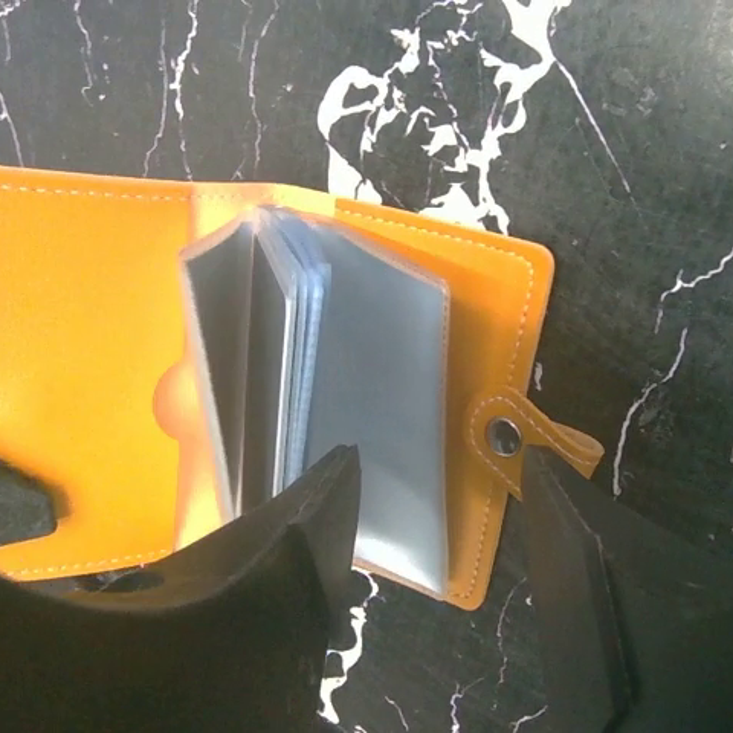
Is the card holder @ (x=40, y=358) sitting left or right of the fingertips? Left
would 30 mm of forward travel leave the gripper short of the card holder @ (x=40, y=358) Nope
